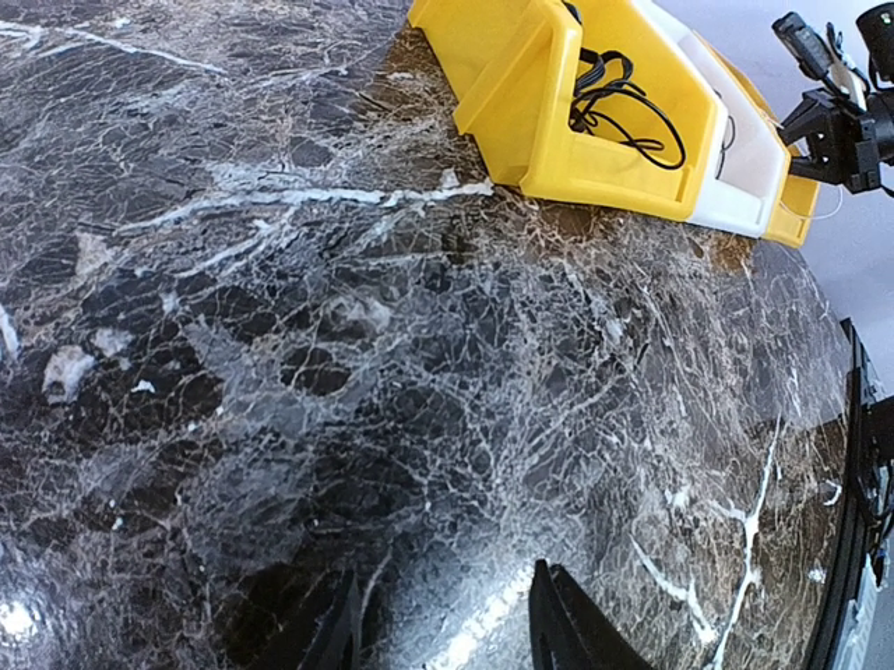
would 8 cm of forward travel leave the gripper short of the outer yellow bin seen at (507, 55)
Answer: Yes.
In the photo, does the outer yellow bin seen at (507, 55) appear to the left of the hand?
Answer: No.
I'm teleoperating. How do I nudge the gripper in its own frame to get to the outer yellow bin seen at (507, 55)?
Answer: Right: 2.5 cm, then up: 12.2 cm, then forward: 13.4 cm.
